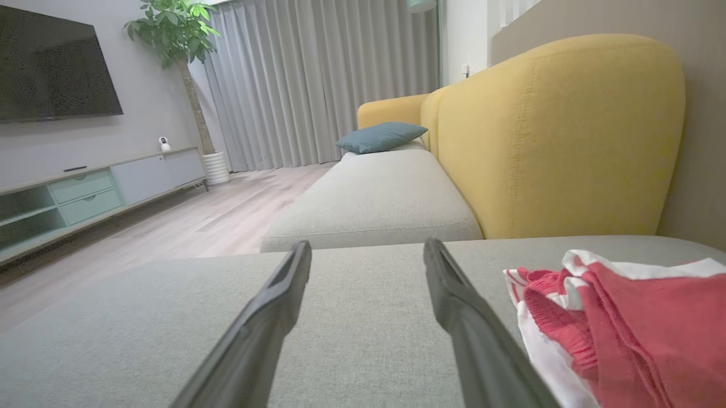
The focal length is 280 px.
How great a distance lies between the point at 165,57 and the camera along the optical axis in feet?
9.248

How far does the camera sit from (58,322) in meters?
0.392

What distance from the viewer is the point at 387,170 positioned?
1.091 metres

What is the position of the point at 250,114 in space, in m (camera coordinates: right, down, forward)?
(-1.520, -1.521, 3.744)

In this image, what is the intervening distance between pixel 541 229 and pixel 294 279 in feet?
1.922

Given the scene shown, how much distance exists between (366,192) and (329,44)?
330.4 cm

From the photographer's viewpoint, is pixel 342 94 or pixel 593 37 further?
pixel 342 94

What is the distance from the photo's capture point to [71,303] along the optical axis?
451 mm

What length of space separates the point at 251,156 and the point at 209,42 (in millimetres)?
1424

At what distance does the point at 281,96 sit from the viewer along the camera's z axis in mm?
3613

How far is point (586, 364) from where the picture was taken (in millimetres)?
165

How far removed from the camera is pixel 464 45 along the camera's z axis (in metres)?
2.075

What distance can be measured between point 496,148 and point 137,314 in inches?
26.33

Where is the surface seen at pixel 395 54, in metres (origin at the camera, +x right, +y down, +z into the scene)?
(0.371, -2.054, 3.302)

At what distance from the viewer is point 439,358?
243mm

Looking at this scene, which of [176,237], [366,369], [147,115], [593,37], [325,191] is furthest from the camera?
[147,115]

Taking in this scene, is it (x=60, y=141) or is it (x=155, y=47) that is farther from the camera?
(x=155, y=47)

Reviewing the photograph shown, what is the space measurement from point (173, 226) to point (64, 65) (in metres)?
1.469

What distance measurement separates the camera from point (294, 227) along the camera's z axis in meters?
0.710

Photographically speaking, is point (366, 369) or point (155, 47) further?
point (155, 47)

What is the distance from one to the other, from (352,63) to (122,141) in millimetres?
2563

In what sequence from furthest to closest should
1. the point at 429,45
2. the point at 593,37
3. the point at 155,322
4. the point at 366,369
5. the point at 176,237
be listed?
1. the point at 429,45
2. the point at 176,237
3. the point at 593,37
4. the point at 155,322
5. the point at 366,369

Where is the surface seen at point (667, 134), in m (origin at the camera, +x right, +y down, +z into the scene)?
(0.516, -0.157, 0.449)
